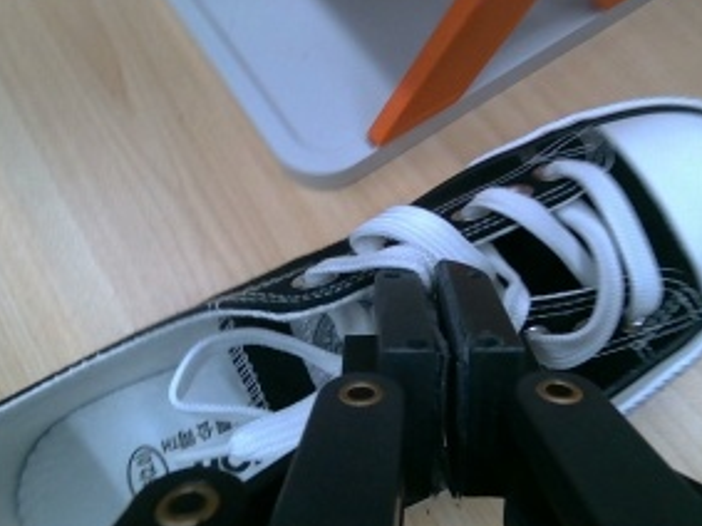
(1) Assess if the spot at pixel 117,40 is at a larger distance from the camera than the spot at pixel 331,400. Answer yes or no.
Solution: Yes
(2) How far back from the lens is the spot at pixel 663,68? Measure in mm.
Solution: 210 millimetres
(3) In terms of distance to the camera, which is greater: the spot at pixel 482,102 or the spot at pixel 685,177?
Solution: The spot at pixel 482,102
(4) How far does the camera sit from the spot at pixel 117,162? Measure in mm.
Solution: 213 millimetres
